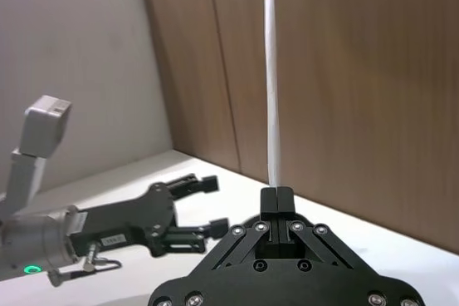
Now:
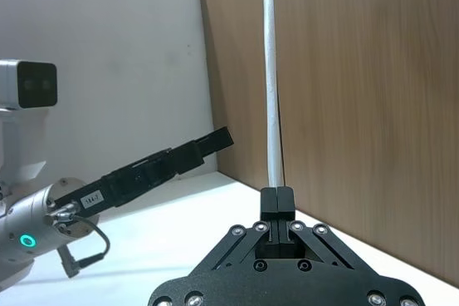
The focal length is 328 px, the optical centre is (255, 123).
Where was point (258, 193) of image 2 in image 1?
[215, 165]
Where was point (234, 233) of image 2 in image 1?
on the gripper
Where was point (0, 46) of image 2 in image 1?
out of view
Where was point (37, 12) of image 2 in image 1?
out of view
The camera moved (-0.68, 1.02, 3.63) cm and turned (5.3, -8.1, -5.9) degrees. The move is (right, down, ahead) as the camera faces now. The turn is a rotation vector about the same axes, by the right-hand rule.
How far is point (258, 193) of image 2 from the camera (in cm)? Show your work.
Same point in image 1: (215, 165)
Lens distortion: small
Without the rotation = (215, 165) rotated by (-5.3, 8.1, 5.9) degrees = (256, 194)
Shift in x = 256 - 258 = -2 px, too small to triangulate
Depth by eye ≈ 78.0 cm
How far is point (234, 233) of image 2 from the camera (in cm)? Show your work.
Same point in image 1: it moves with the camera, so can't triangulate
Depth by eye ≈ 14.5 cm
